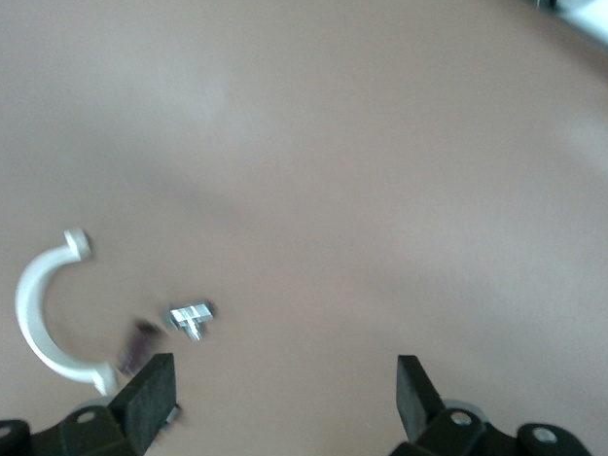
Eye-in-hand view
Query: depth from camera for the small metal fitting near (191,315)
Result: 45.4 cm.
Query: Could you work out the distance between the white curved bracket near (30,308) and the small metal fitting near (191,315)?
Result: 20.6 cm.
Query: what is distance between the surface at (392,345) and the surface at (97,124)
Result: 44.7 cm.
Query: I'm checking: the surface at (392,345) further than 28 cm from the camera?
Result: Yes.
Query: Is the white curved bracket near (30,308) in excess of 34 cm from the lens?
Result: Yes.
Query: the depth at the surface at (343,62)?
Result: 43.2 cm.
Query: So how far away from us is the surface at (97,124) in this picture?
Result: 45.6 cm.
